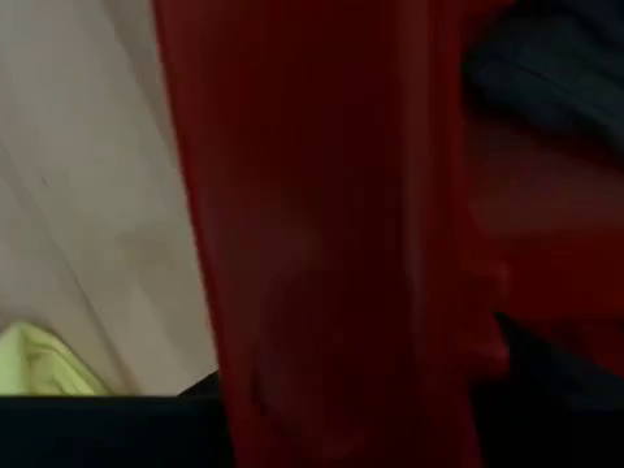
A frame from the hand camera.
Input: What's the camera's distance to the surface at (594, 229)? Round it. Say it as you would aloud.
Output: Twenty-two centimetres
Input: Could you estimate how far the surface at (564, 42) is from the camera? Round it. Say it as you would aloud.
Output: Twenty centimetres
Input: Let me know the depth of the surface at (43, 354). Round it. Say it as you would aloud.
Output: Thirty-three centimetres
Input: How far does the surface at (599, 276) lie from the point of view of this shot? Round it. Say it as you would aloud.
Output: Twenty-three centimetres
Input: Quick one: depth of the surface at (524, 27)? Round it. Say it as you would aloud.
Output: Twenty centimetres
